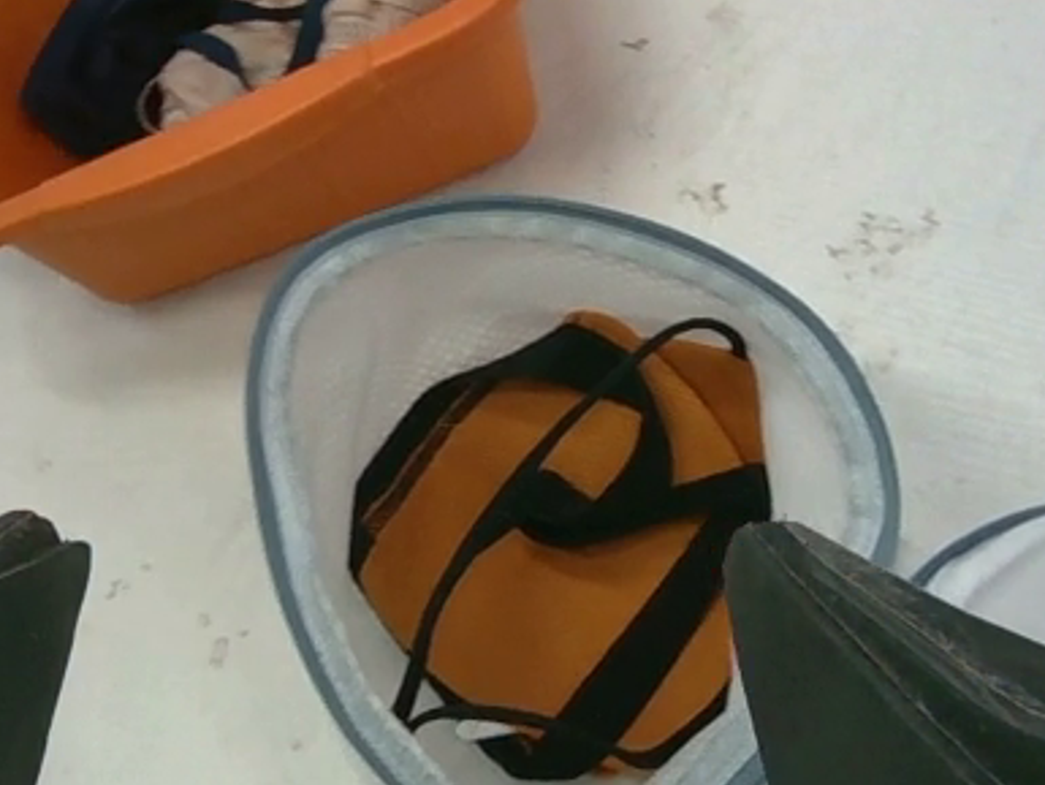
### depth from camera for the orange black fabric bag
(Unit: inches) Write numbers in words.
Fourteen inches.

